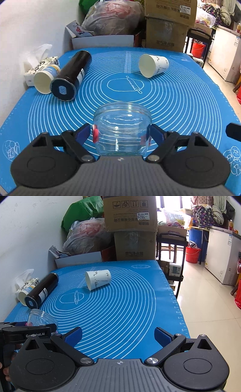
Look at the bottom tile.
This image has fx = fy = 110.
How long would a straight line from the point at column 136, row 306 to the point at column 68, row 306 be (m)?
0.212 metres
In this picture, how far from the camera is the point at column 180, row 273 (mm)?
679 millimetres
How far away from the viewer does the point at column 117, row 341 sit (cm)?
22.3 centimetres
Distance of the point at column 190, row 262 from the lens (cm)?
183.5 centimetres
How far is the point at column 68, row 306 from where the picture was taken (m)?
0.331 metres
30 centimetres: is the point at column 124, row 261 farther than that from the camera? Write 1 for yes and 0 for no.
1
